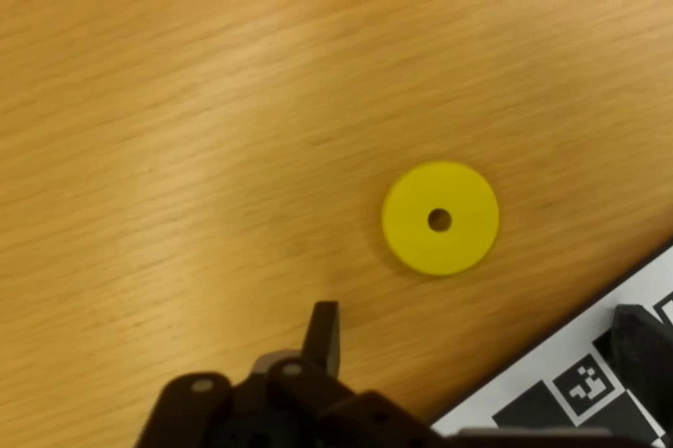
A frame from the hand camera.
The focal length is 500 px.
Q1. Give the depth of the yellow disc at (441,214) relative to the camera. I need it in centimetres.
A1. 16.2 centimetres

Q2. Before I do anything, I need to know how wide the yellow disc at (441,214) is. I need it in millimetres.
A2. 36 millimetres

